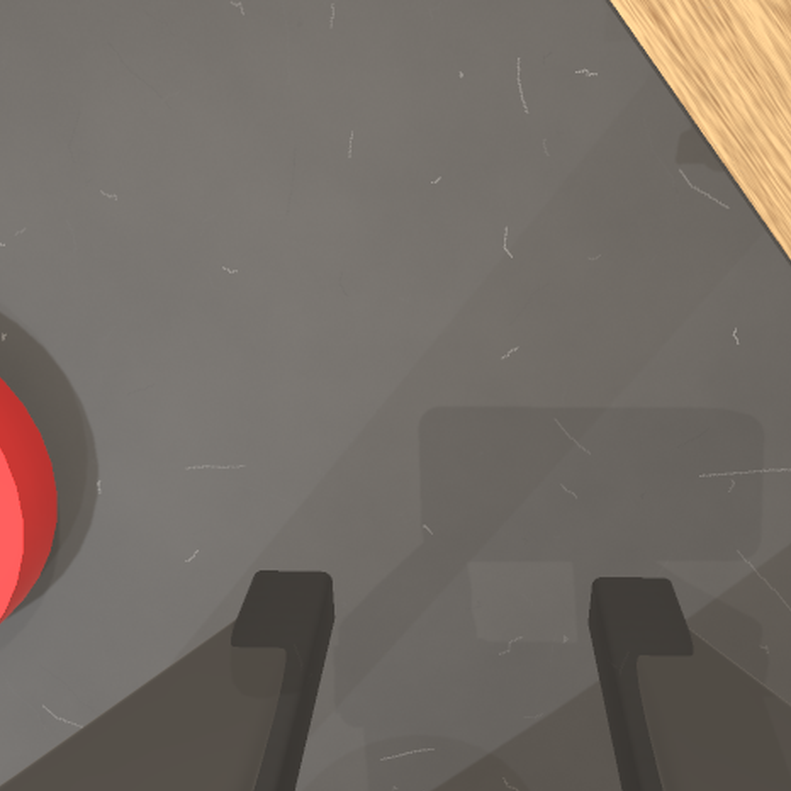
In gripper-forward terms, how far away is point (231, 29) from the tips? Tell me briefly.
Answer:
Roughly 6.6 inches ahead of the tips.
Along the hand's own axes, what displacement gets it to point (143, 106)? Answer in a sentence.
Answer:
Shift 3.6 inches to the left, 1.7 inches up and 6.3 inches forward.
What two moves in the plane at right angles to the fingers would put the TCP in line with point (231, 29)? Tell me briefly.
Answer:
Just 2.6 inches to the left and 2.5 inches up.
Figure out the distance from the fingertips to point (661, 465). Tell me briefly.
Answer:
Distance is 7.1 inches.
